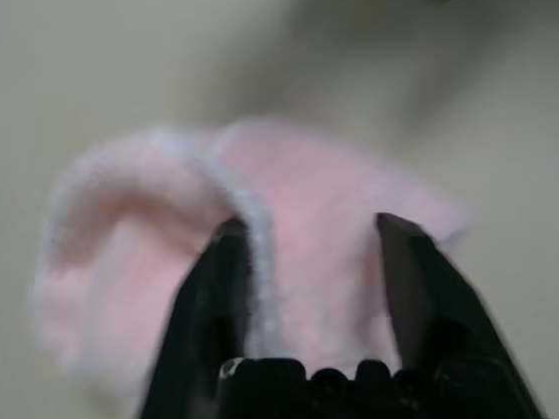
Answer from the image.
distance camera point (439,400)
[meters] 0.062
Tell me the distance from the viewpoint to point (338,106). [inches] 7.2
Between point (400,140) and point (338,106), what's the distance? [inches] 1.3
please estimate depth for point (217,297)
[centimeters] 8.6
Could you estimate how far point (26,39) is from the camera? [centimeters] 26.6
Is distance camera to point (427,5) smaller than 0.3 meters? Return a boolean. True
